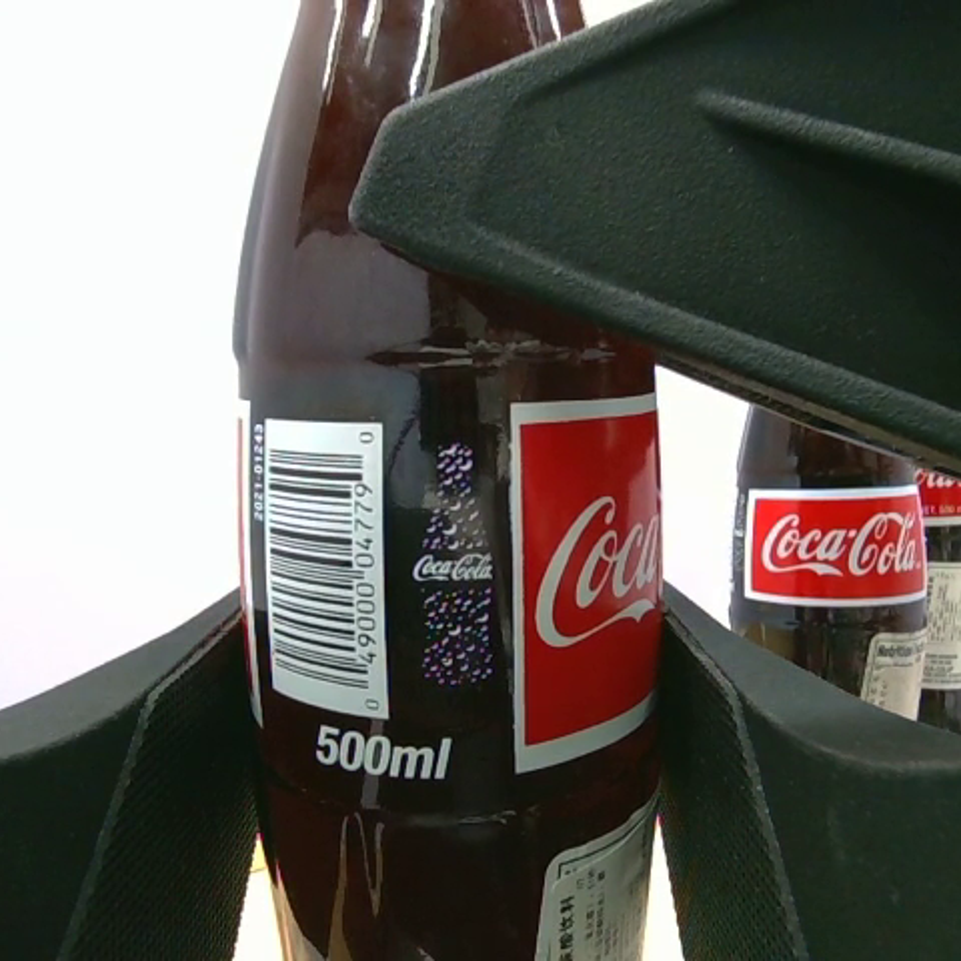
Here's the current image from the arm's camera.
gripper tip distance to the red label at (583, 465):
6.4 centimetres
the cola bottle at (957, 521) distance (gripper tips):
23.9 centimetres
